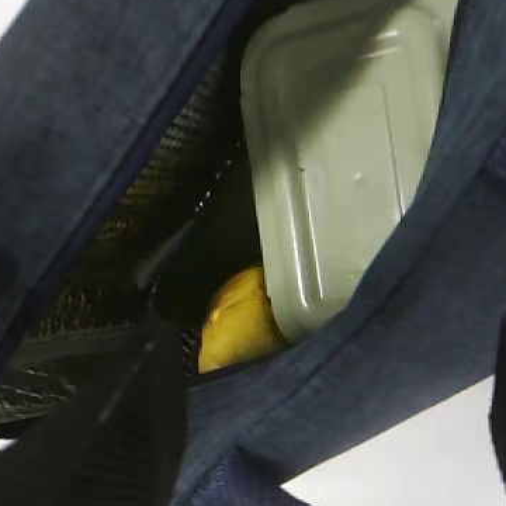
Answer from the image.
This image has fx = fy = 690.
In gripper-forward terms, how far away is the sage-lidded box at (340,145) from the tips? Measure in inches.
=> The axial distance from the jaws to the sage-lidded box at (340,145) is 6.2 in.
